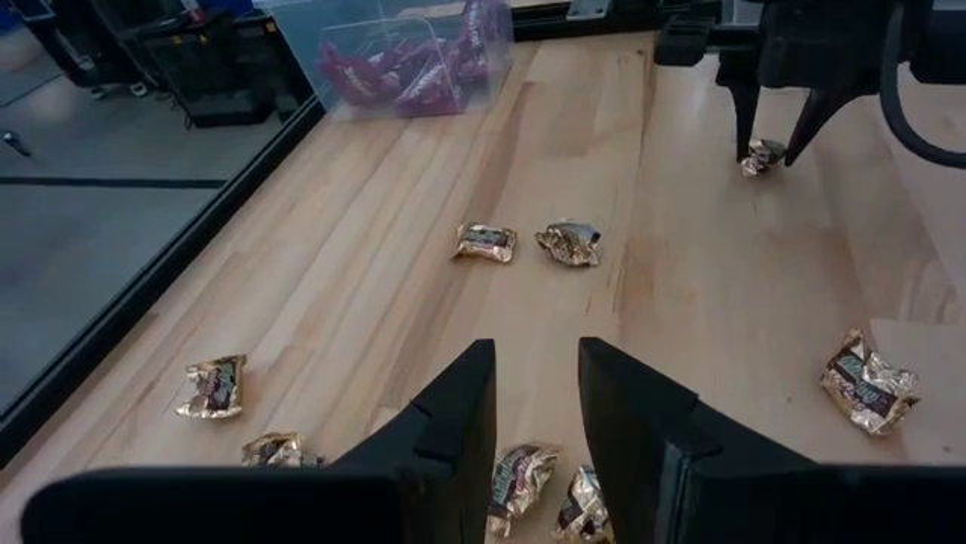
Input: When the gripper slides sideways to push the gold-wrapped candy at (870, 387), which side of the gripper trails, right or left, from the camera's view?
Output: Left.
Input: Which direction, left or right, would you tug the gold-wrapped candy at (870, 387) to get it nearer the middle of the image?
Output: Left.
